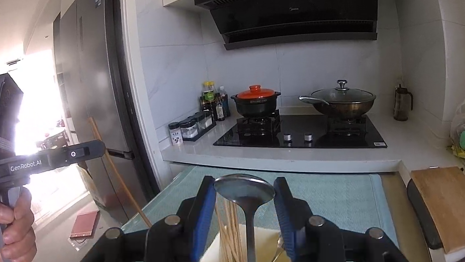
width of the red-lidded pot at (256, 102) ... 20.7 centimeters
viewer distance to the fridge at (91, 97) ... 97.0 centimeters
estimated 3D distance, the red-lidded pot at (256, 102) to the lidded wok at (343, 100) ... 39.5 centimeters
